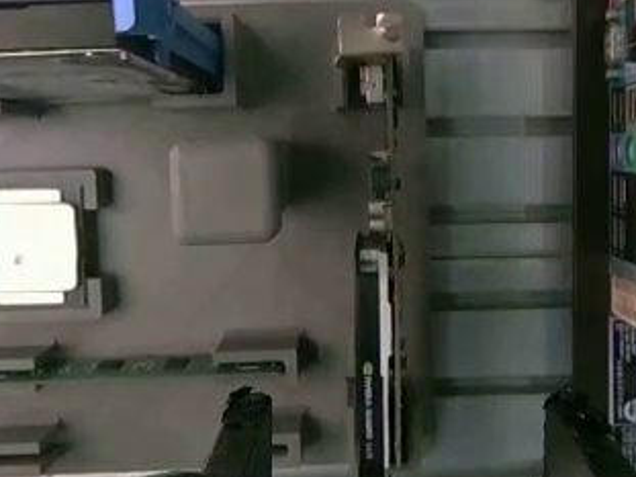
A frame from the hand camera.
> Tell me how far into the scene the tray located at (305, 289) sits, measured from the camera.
approx. 36.7 centimetres
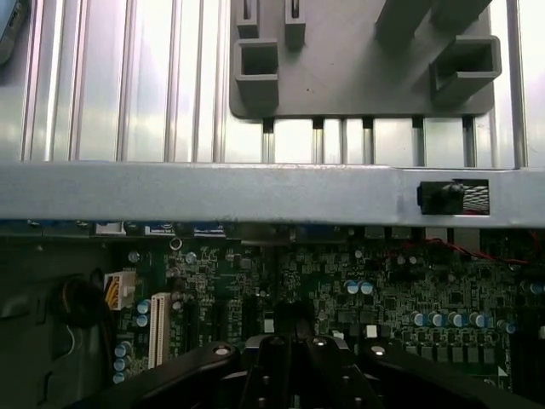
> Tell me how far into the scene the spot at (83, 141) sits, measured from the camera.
approx. 27.3 centimetres
